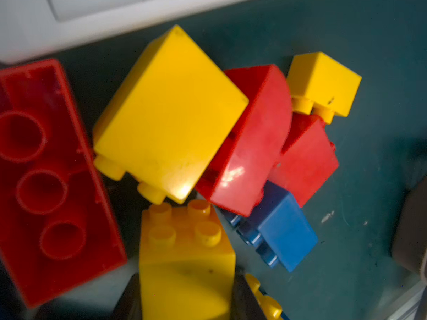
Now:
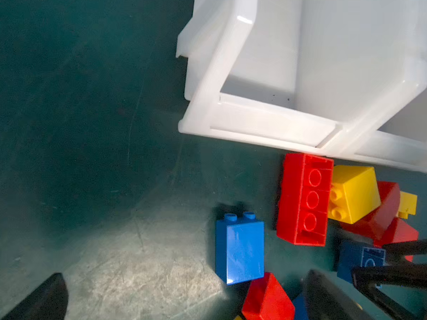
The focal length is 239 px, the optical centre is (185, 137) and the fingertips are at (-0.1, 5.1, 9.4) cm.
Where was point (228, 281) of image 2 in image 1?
out of view
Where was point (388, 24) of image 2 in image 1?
out of view
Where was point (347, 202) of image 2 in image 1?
[129, 166]
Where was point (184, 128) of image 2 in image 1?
out of view
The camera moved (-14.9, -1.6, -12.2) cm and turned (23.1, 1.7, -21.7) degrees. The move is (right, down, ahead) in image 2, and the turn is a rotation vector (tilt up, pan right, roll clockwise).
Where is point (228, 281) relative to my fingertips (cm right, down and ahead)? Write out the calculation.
Same point in image 1: out of view, so can't triangulate
Depth by eye ≈ 16.3 cm
Right of the camera ≈ 2.9 cm
Down from the camera ≈ 9.1 cm
From the fingertips = (right, down, depth) - fingertips = (2.9, 9.1, 16.3) - (-0.1, 5.1, 9.4) = (3.0, 4.0, 6.9) cm
Between the fingers? no
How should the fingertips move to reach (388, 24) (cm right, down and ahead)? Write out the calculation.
Same point in image 1: out of view, so can't triangulate
Depth by eye ≈ 14.3 cm
Right of the camera ≈ 12.1 cm
Down from the camera ≈ -6.4 cm
From the fingertips = (right, down, depth) - fingertips = (12.1, -6.4, 14.3) - (-0.1, 5.1, 9.4) = (12.2, -11.5, 4.9) cm
Between the fingers? no
